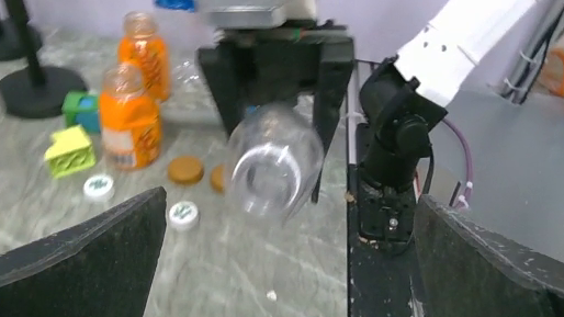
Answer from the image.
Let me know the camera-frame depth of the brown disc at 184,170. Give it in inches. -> ~19.5 in
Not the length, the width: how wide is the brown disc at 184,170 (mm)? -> ~40 mm
